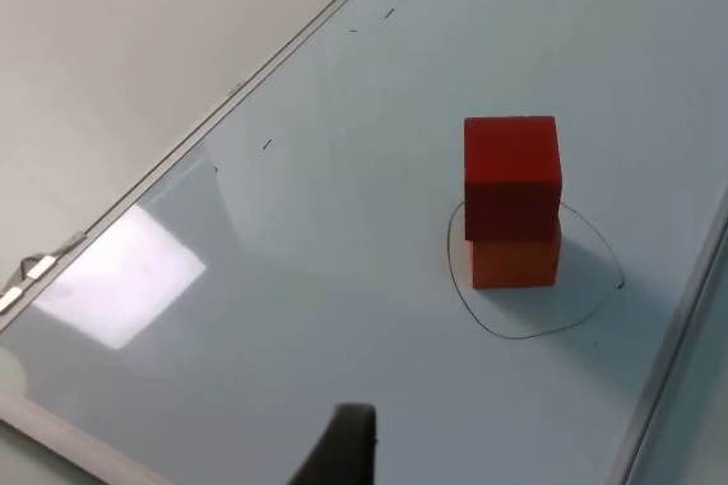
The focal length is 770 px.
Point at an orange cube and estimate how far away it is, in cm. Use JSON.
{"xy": [500, 264], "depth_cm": 45.4}
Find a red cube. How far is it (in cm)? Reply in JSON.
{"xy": [511, 152], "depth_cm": 41.3}
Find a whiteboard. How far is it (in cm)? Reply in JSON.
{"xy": [270, 287], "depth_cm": 49.0}
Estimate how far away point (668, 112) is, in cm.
56.6
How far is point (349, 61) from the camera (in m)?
0.64
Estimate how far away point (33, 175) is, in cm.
59.0
